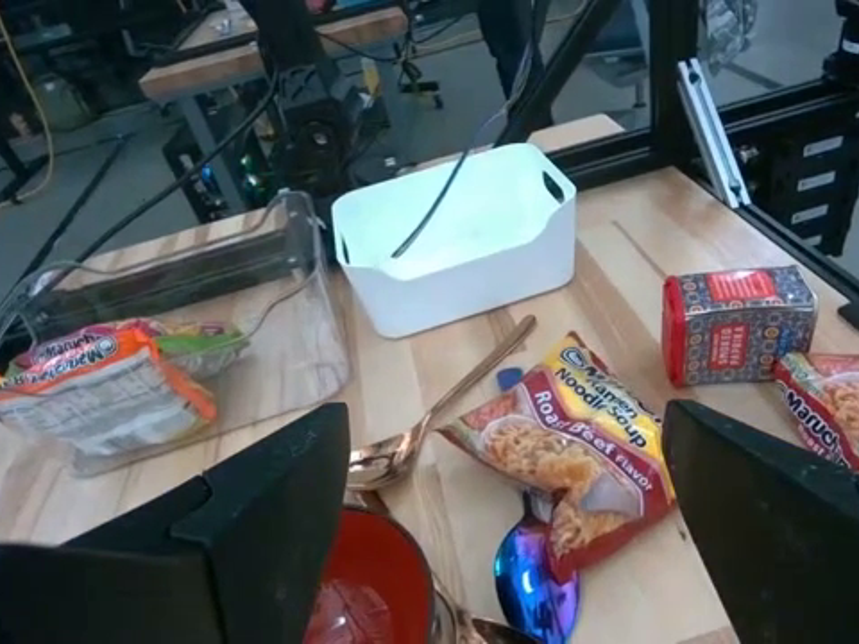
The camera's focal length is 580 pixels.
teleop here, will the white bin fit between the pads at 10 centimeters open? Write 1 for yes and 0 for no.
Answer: 0
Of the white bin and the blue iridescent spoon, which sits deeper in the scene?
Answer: white bin
